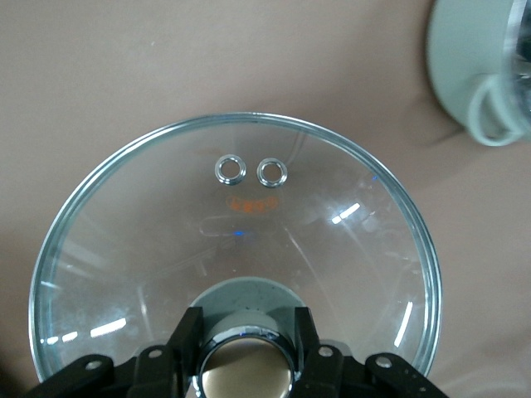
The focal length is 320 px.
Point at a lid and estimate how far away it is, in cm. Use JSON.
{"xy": [137, 246], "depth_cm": 20.9}
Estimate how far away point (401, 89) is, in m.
0.399
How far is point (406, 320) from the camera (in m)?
0.217
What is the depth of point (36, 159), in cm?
37.5
